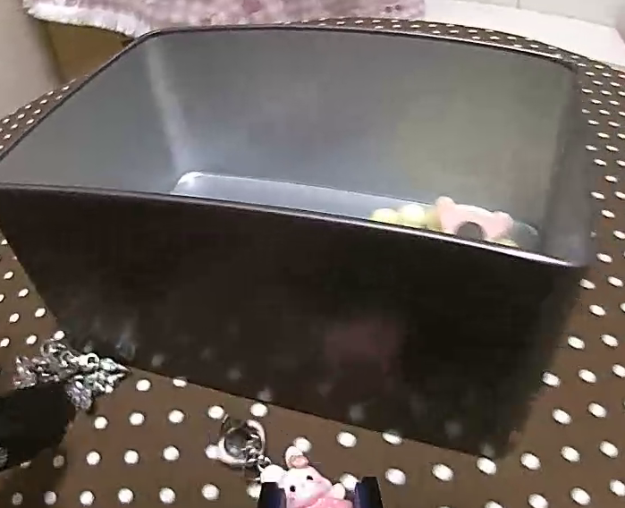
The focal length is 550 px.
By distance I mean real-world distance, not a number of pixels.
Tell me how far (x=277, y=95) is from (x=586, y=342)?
5.22 inches

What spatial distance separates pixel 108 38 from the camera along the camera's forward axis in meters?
0.912

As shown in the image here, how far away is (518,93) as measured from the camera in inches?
6.24

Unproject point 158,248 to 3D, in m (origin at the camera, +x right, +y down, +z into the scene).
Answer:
(-0.033, -0.002, 0.117)

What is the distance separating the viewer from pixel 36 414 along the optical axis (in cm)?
13.3

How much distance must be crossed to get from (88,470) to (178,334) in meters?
0.048

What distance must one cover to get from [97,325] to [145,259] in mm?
44

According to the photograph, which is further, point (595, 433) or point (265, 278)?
point (595, 433)

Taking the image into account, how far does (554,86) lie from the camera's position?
0.495ft

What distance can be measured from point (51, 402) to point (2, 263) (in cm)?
10.0

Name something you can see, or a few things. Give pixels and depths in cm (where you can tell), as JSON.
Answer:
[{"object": "pink bunny charm", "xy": [315, 505], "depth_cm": 12.4}, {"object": "metal ring", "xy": [239, 443]}, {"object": "grey metal box", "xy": [288, 322], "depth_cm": 12.0}, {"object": "pale green bead bracelet", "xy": [413, 215]}]

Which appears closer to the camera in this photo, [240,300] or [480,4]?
[240,300]

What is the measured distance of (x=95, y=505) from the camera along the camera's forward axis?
0.428 ft

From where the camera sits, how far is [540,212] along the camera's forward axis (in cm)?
17.8

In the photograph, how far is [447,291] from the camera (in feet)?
0.318

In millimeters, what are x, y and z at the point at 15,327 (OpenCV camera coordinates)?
(-110, 23, 183)

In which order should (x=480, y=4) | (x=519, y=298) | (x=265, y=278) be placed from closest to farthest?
(x=519, y=298) < (x=265, y=278) < (x=480, y=4)

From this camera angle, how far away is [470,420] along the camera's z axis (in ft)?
0.401
